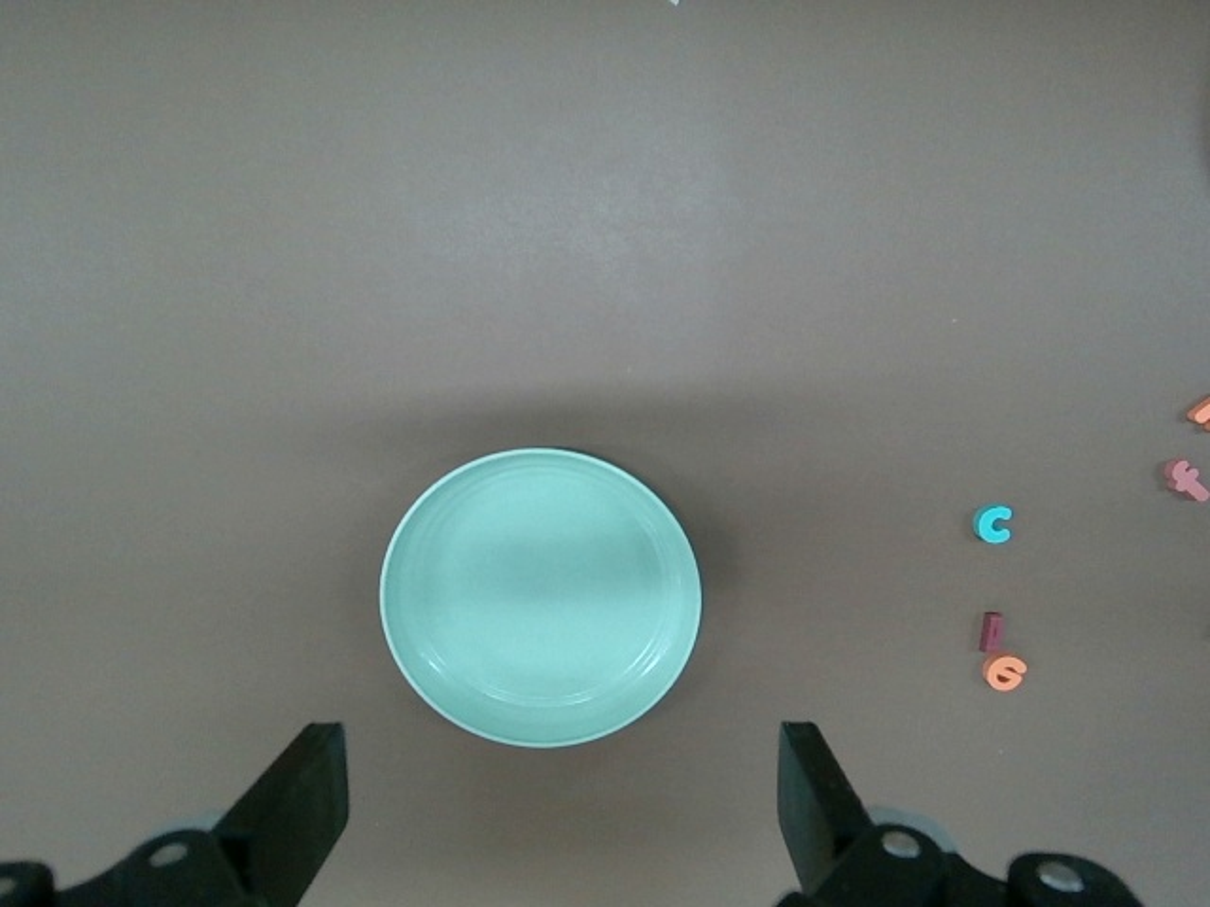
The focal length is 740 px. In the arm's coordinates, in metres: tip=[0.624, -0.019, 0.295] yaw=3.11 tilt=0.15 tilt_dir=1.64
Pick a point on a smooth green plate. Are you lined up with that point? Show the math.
Smooth green plate: pixel (543, 586)
Where the gripper would land: (585, 457)
Offset right in the picture ≈ -0.030 m
Offset up in the picture ≈ -0.088 m
Picture right, in the arm's axes = (cos(yaw), sin(yaw)) = (cos(3.11), sin(3.11)) = (-1.000, 0.032)
Picture up, in the arm's axes = (-sin(yaw), cos(yaw)) = (-0.032, -1.000)
Move = offset right · picture right + offset up · picture up = -0.030 · (-1.000, 0.032) + (-0.088) · (-0.032, -1.000) = (0.033, 0.087) m
New position = tip + move = (0.624, -0.019) + (0.033, 0.087) = (0.657, 0.068) m
Distance to move = √(0.033² + 0.087²) = 0.093 m
Lined up (within 0.02 m)? 0.093 ≥ 0.02, so no
